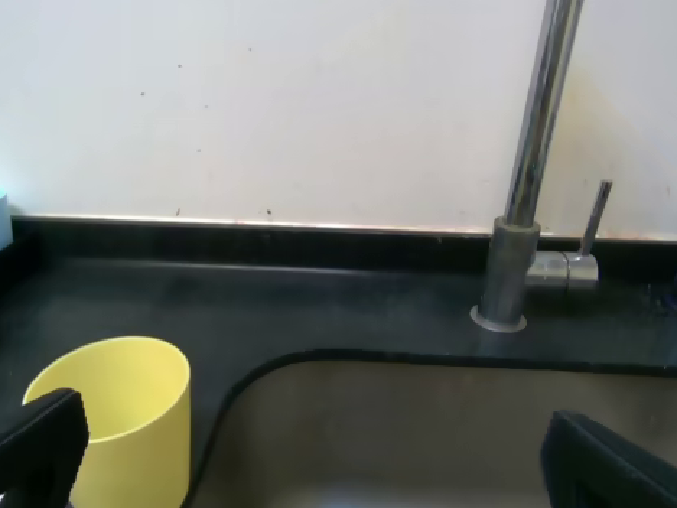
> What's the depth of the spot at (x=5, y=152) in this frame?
48.7cm
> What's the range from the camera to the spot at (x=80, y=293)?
46.0cm
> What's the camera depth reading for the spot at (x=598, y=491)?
8.3cm
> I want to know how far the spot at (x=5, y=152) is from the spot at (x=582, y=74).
59.0cm
